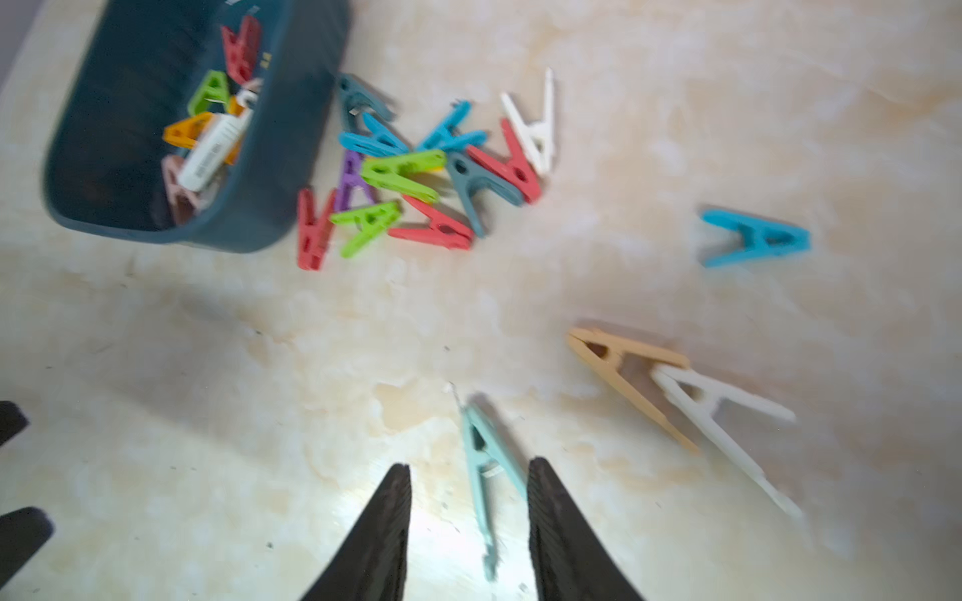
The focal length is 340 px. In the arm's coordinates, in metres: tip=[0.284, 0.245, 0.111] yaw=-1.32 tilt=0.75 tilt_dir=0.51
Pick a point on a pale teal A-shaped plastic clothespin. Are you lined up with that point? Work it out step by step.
Pale teal A-shaped plastic clothespin: at (475, 467)
Where the gripper would land, going straight down: (516, 437)
Error right in the image: about -0.022 m
Error up in the image: about -0.015 m
Image right, in the arm's axes = (cos(yaw), sin(yaw)) = (cos(-1.32), sin(-1.32)) = (0.248, -0.969)
Image up, in the arm's axes = (-sin(yaw), cos(yaw)) = (0.969, 0.248)
Move = error right * image right + error up * image up = -0.022 * (0.248, -0.969) + (-0.015) * (0.969, 0.248) = (-0.020, 0.018) m
Target = tip + move = (0.284, 0.245) + (-0.020, 0.018) = (0.264, 0.263) m
Distance to move = sqrt((-0.020)^2 + 0.018^2) = 0.027 m
Lined up (within 0.02 m)? 0.027 >= 0.02, so no
